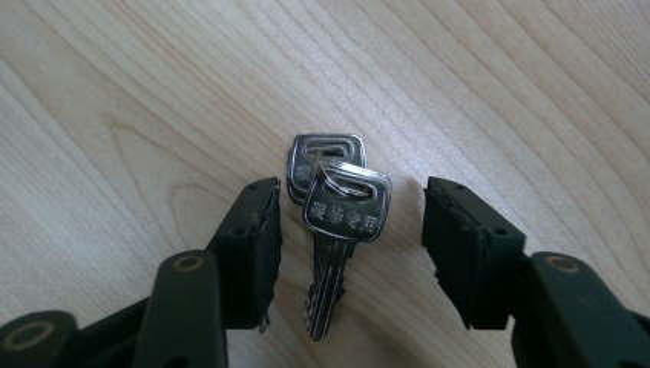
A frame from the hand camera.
Is the wooden table at (115, 92) more than 200 mm from where the picture was taken? Yes or no?
Answer: No
what is distance of the spot at (298, 215) to the camera
Answer: 110 mm
what is distance of the spot at (462, 239) to the camera
Answer: 73 mm
Can you tell how far the spot at (65, 109) is from the camera?
Answer: 107 mm
